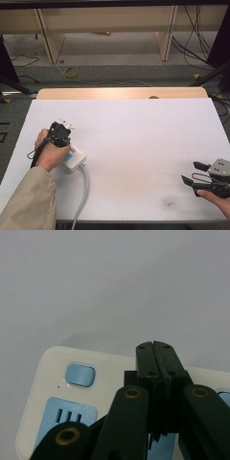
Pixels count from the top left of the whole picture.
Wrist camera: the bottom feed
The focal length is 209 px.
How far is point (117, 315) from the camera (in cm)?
16.3
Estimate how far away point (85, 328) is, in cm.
16.8
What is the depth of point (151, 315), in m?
0.156
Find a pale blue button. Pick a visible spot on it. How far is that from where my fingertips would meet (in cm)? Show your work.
Where the fingertips would meet: at (154, 359), depth ≈ 11.4 cm
Pale blue button: at (80, 375), depth ≈ 12.2 cm
Forward = object depth − fingertip depth = 12.2 − 11.4 = 0.8 cm
Right of the fingertips ≈ -4.3 cm
Down from the fingertips ≈ 1.0 cm
Total distance = √(forward² + right² + down²) = √(0.8² + (-4.3)² + 1.0²) = 4.5 cm
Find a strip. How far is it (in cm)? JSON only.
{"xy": [57, 369], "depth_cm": 12.9}
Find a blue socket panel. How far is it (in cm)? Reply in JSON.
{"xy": [69, 414], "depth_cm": 11.9}
